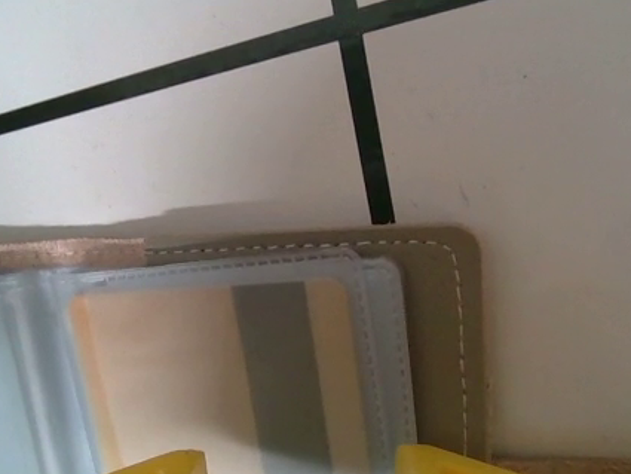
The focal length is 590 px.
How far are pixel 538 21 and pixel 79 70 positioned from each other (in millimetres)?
79

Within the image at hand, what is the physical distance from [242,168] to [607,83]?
0.058m

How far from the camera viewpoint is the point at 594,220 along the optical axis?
8.9cm

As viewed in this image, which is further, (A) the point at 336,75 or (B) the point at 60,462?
(B) the point at 60,462

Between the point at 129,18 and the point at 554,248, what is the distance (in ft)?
0.267

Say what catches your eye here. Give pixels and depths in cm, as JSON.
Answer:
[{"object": "tan credit card", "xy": [171, 375], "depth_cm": 11.1}]

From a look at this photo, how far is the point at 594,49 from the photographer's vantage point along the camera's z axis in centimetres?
8.5

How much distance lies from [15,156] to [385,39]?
0.251 feet

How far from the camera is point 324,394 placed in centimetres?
10.3

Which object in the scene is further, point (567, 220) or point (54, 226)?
point (54, 226)

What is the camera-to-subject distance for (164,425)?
0.114m

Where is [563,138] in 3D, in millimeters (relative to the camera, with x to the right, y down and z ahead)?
(36, -14, 88)

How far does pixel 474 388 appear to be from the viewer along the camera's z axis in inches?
3.84

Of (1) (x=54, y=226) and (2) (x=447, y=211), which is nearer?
(2) (x=447, y=211)

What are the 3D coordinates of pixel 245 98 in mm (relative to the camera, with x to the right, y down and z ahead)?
(-12, -23, 101)

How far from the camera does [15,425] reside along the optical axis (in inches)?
4.76

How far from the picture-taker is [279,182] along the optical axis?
0.101 meters

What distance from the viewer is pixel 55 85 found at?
11.1 cm
